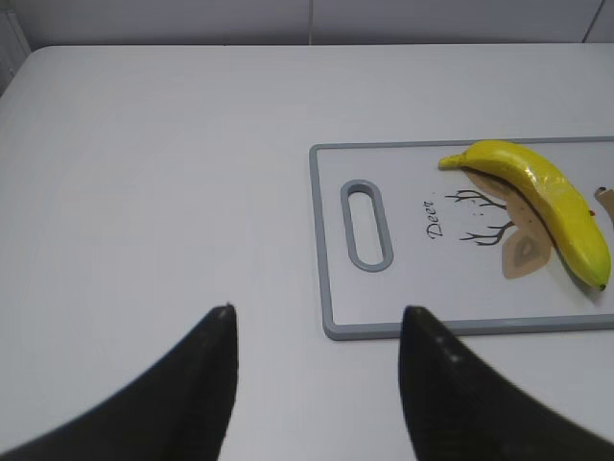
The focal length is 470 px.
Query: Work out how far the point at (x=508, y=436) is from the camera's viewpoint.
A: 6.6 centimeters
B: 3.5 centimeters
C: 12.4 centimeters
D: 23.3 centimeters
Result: A
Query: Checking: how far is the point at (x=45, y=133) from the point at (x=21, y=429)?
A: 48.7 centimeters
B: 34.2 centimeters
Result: B
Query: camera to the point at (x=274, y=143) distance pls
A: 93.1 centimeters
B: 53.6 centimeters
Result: B
